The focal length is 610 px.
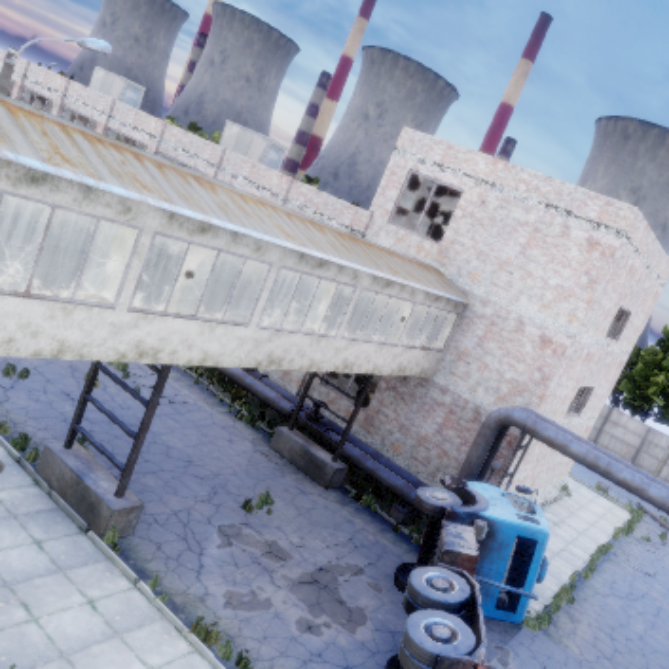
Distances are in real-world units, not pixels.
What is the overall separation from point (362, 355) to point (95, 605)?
355 inches

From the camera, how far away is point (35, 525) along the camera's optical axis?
13853 millimetres

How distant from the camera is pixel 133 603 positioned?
12.5 meters

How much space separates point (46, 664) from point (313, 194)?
1950 cm

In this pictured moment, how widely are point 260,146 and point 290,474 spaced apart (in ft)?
66.3

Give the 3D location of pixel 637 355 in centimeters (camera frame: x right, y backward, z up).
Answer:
(2420, -4513, -164)

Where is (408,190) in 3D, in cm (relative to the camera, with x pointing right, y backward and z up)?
(318, -2504, 588)

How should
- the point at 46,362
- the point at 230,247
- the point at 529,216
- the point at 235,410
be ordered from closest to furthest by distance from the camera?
1. the point at 230,247
2. the point at 529,216
3. the point at 46,362
4. the point at 235,410

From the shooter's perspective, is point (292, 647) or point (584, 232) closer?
point (292, 647)

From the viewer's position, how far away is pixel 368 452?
21.8m

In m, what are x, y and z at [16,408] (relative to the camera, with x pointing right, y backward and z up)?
(-8.68, -18.44, -2.12)

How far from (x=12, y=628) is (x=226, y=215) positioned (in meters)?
8.21

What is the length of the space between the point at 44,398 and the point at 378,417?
10.9 metres

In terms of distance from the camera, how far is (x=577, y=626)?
17.5 metres

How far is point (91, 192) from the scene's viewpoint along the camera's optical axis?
10.2 metres

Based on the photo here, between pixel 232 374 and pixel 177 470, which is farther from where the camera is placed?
pixel 232 374

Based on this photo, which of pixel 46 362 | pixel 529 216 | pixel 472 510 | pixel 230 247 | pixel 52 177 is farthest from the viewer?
pixel 46 362

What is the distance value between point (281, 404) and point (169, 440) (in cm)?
473

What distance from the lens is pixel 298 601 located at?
46.7 feet

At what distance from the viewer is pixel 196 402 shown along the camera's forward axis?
23.6 meters

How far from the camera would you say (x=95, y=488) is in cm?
1444

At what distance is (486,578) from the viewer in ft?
48.1

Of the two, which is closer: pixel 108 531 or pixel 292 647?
pixel 292 647
